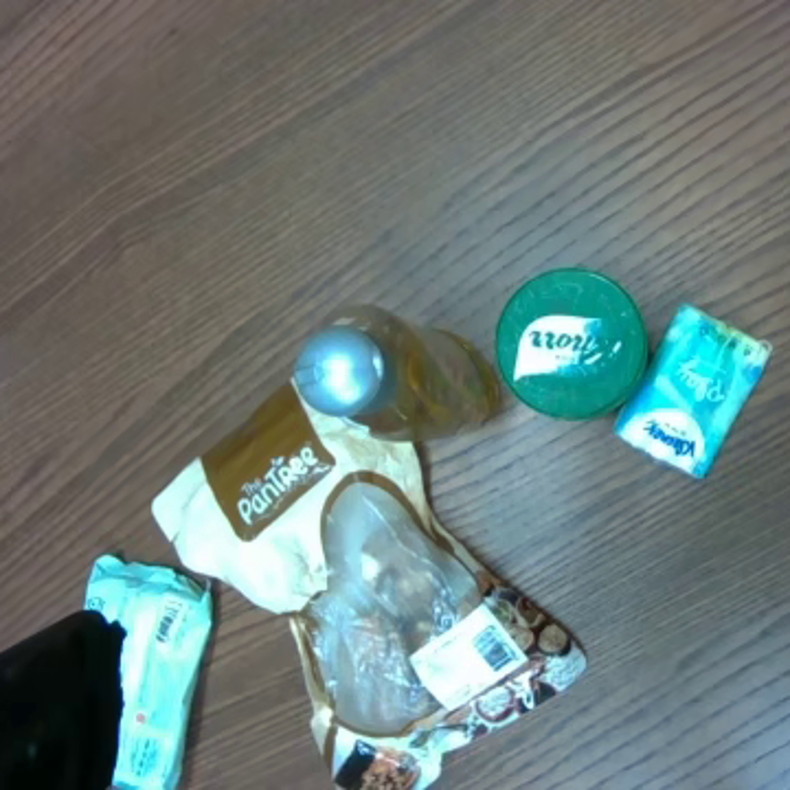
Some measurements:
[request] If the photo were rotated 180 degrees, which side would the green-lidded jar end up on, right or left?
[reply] left
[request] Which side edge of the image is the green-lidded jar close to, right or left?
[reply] right
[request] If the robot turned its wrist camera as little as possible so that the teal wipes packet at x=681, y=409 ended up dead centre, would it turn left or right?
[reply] right
